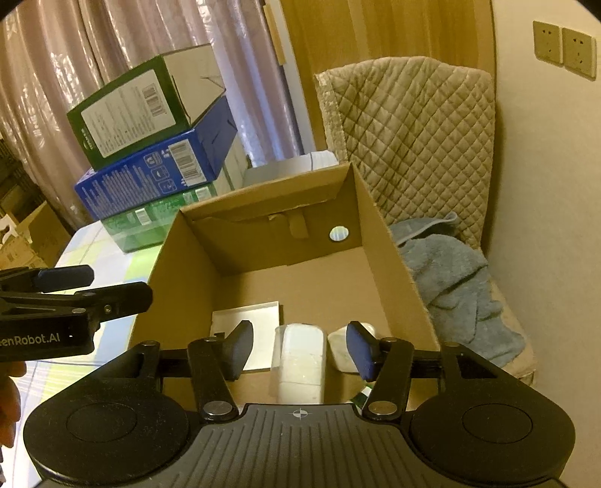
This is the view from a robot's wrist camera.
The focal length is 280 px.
Range to the quilted chair at pixel 413,143?
0.534 m
I'd like the distance from the camera to the spot at 260,77.
1.158 m
The blue towel at pixel 458,285 is how far from the camera?
0.550 m
How far into the scene is the open cardboard box at pixel 387,240, counting from the camera?
0.213 m
I want to know how far the blue towel at pixel 458,285 is from the spot at 477,72.
0.485 m
